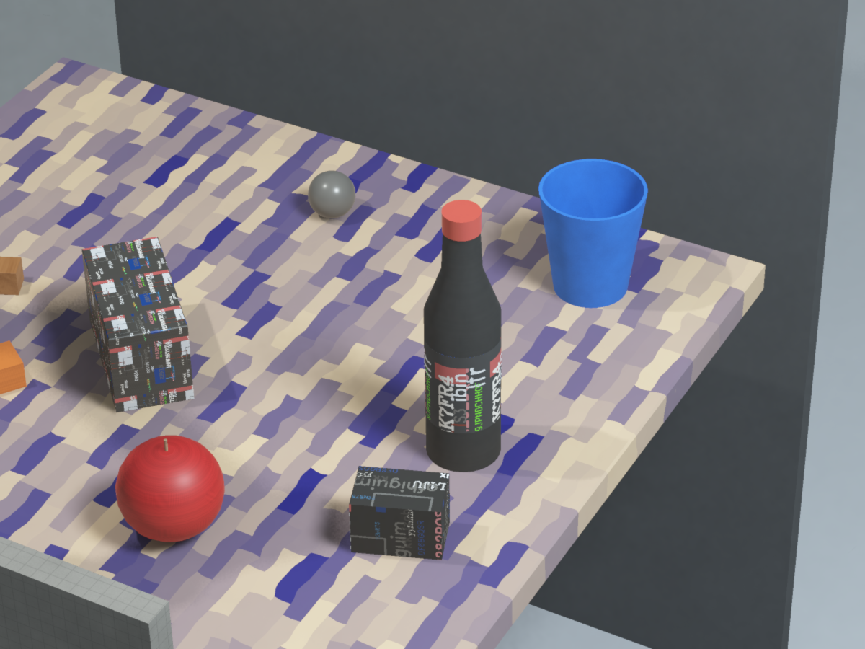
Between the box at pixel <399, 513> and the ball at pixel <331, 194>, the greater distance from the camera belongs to the ball.
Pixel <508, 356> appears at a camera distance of 222 cm.
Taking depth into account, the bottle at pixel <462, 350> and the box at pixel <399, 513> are 13 cm apart.
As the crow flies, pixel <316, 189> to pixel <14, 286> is 28 cm.
